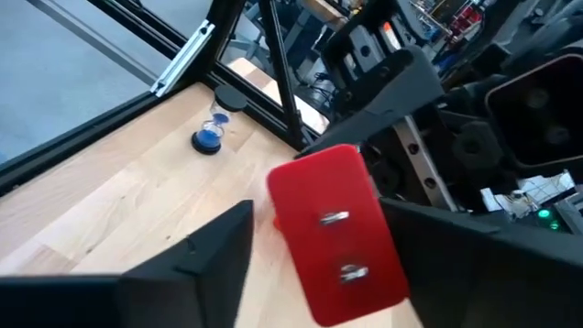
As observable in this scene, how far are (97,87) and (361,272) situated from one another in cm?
172.1

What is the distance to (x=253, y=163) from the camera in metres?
0.493

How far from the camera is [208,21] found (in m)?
0.488

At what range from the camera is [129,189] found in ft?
1.150

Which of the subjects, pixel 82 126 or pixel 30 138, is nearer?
pixel 82 126

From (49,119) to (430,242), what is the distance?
1.540 meters

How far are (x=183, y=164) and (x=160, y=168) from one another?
3.3 cm

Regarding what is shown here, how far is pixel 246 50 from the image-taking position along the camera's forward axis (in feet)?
7.621

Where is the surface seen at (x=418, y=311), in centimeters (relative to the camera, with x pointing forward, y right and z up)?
(8.1, 3.5, -4.0)

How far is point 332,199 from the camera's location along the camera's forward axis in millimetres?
81

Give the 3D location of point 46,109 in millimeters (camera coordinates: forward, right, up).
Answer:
(1227, -1025, 228)

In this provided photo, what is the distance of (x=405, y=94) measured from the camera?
134 millimetres

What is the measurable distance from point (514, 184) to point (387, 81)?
0.081m

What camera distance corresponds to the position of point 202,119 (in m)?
0.497

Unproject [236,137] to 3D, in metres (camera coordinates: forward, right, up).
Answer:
(0.512, -0.094, 0.045)

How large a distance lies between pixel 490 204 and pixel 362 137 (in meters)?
0.082

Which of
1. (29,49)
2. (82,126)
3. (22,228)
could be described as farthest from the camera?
(29,49)

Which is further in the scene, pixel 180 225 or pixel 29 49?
pixel 29 49

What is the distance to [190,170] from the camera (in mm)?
415

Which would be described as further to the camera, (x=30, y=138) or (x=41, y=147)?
(x=30, y=138)

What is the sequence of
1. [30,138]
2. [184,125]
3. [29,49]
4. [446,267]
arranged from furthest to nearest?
[29,49] → [30,138] → [184,125] → [446,267]

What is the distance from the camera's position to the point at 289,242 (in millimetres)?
82

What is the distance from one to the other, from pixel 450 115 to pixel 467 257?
11.2cm
